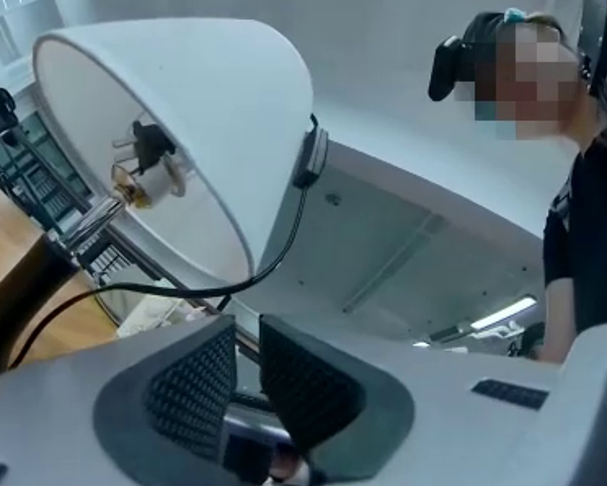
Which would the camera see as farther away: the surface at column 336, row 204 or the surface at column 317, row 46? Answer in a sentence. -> Of the two, the surface at column 336, row 204 and the surface at column 317, row 46, the farther is the surface at column 336, row 204.
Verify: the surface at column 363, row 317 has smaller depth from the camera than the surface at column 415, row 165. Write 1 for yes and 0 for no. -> 0
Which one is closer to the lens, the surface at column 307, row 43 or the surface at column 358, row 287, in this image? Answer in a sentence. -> Of the surface at column 358, row 287 and the surface at column 307, row 43, the one nearer the lens is the surface at column 307, row 43.
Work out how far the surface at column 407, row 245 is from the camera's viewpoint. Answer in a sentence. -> The surface at column 407, row 245 has a depth from the camera of 3.42 m.
